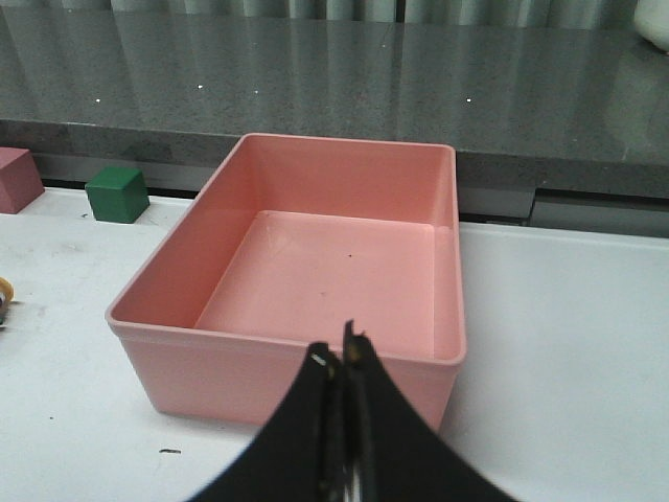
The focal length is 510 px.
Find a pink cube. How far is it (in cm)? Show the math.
Pixel: (22, 187)
Edges: (22, 149), (22, 208)
Size in pixels = 208 − 149 = 59 px
True size ≈ 7.5 cm
Distance from the camera = focal length × true size ÷ size in pixels = 510 × 7.5 ÷ 59 = 64.8 cm
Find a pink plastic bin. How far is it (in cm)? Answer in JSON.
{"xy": [312, 234], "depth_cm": 59.8}
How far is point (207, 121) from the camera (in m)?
0.645
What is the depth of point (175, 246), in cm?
43.2
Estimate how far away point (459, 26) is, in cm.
105.8
